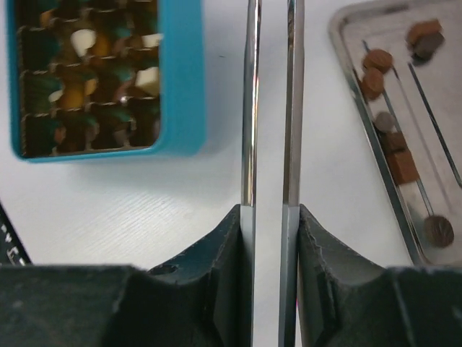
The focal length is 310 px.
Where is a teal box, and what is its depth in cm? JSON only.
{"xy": [86, 116], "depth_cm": 28.7}
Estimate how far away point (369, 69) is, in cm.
36.9
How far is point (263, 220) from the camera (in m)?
0.340
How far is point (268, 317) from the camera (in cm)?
31.4
